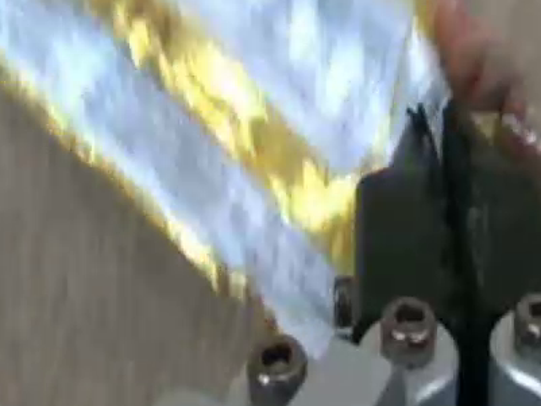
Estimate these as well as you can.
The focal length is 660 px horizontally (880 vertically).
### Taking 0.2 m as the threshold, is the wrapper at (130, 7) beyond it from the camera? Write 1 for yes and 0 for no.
0

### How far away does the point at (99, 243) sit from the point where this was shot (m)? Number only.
0.164

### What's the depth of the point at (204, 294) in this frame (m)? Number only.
0.163

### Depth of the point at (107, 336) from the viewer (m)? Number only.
0.159

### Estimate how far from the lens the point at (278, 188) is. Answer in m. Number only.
0.156

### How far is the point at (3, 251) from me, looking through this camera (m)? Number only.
0.162

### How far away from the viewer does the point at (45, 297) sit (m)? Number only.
0.160

